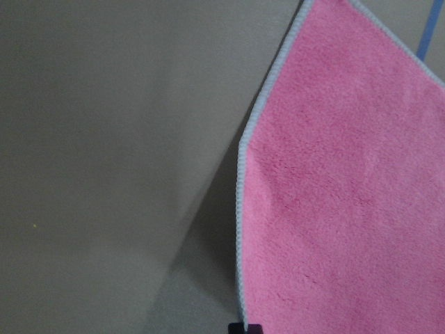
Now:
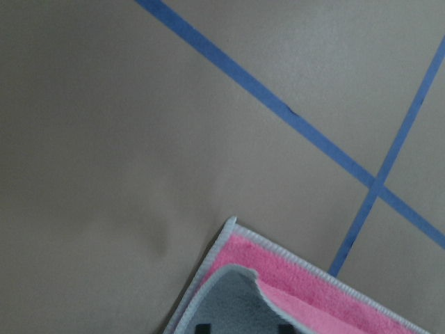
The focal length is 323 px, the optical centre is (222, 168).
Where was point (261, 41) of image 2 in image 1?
out of view
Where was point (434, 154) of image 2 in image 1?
out of view
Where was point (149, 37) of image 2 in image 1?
out of view
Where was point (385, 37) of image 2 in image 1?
out of view
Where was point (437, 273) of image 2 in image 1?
out of view
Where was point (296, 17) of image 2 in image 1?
out of view
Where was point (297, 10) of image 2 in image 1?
out of view
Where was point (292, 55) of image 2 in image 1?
out of view
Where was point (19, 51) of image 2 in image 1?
out of view
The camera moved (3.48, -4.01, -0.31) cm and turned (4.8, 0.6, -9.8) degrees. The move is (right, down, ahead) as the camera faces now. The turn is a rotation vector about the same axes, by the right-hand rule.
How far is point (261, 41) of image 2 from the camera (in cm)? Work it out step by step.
In image 1: out of view, so can't triangulate
Depth ≈ 21.7 cm
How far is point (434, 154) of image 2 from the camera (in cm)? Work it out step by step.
In image 1: out of view, so can't triangulate
Depth ≈ 28.0 cm
